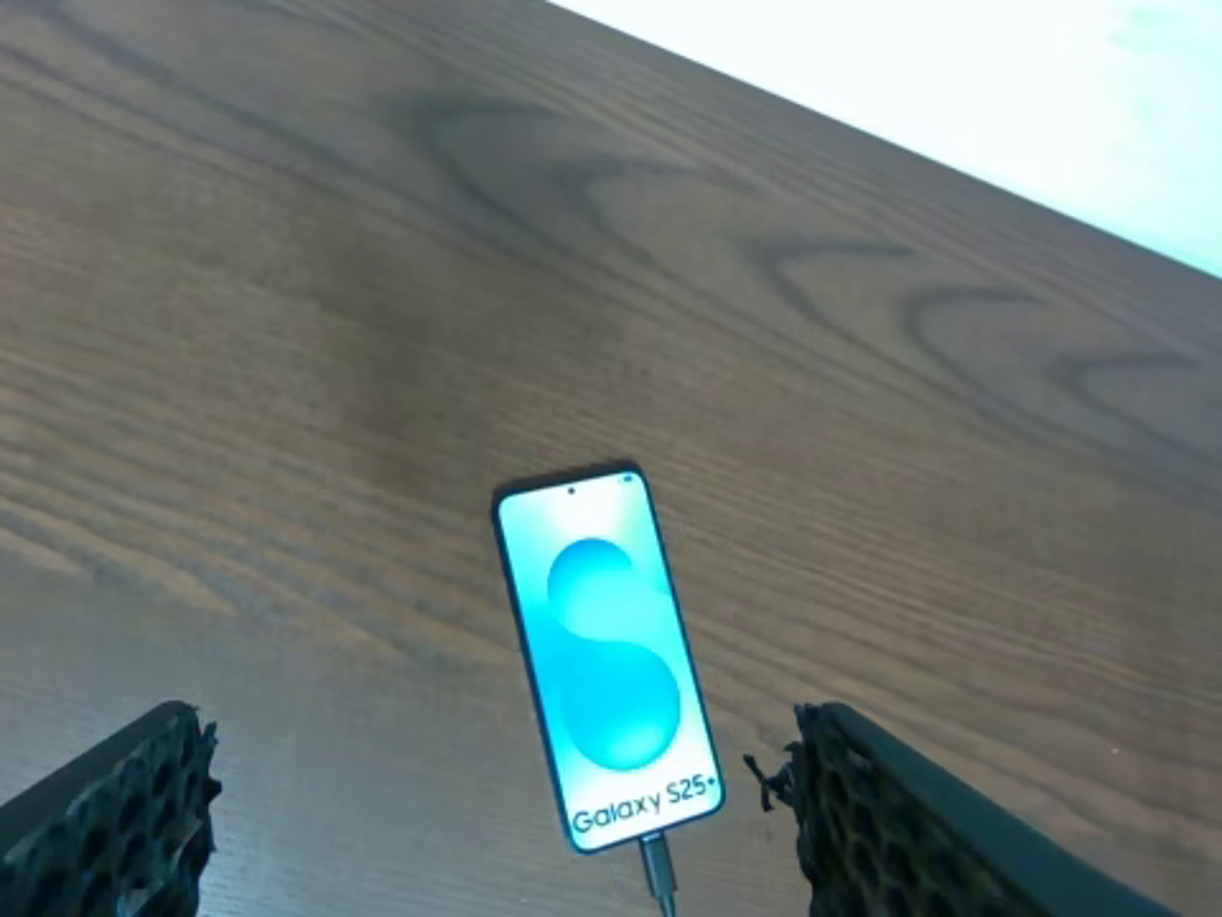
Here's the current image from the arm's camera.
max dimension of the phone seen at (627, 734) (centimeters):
16.0
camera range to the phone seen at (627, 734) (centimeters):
35.9
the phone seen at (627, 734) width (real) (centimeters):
7.4
